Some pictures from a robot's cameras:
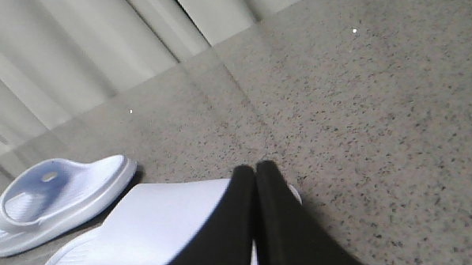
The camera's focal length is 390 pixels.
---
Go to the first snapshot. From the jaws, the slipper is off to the left as seen in the photo.
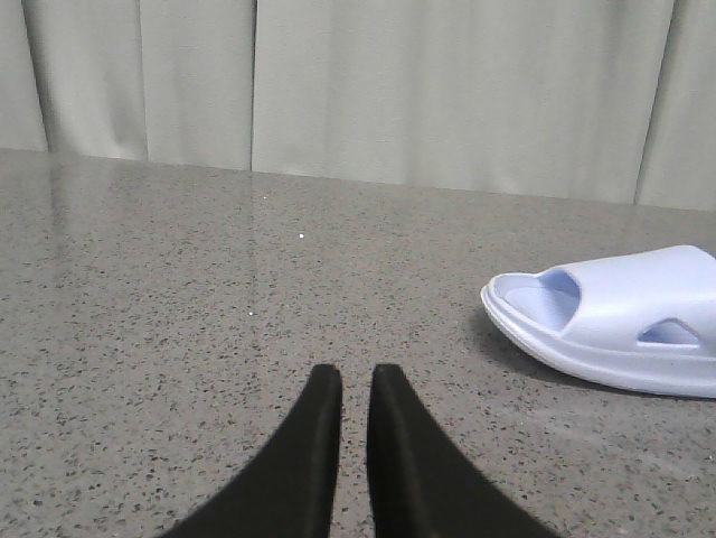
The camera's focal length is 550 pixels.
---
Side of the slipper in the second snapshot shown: right.
